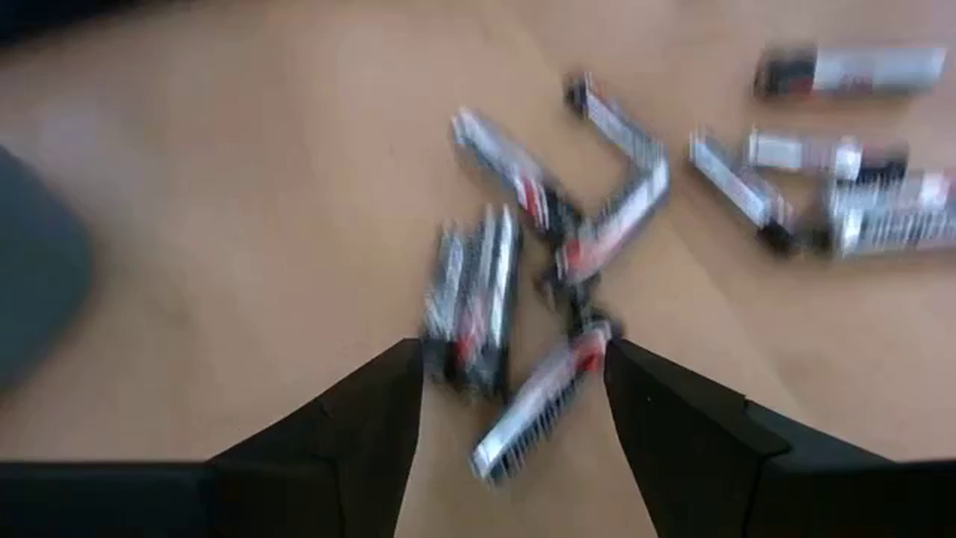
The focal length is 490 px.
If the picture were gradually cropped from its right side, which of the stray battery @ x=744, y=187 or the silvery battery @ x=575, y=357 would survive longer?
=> The silvery battery
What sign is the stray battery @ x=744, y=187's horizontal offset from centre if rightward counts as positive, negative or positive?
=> Positive
